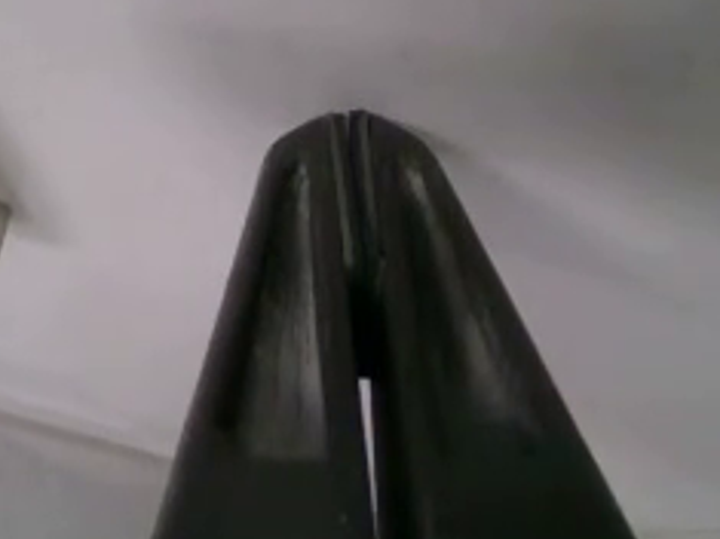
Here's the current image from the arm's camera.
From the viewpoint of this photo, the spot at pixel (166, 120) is 17 cm away.
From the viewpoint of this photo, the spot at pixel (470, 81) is 13 cm away.
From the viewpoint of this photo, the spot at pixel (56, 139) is 19 cm away.
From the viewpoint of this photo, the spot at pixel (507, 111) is 13 cm away.
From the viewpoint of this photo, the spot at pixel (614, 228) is 17 cm away.
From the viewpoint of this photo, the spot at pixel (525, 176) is 15 cm away.
